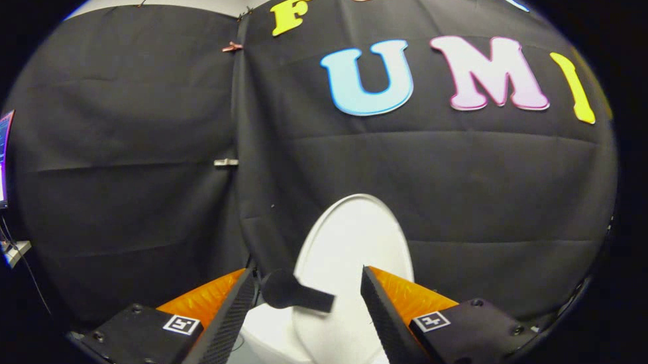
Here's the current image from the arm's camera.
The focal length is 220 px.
What is the depth value of pixel x=441, y=128 in centimetres?
=> 61 centimeters
distance the black cloth wall seen at x=144, y=137 and pixel x=253, y=85
[centimetres]
=> 63 centimeters
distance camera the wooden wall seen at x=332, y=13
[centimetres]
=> Can't see any wooden wall
Camera-to-pixel x=238, y=116 range in centimetres?
=> 101 centimeters
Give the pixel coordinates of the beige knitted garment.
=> Not visible
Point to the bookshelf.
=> No bookshelf in view
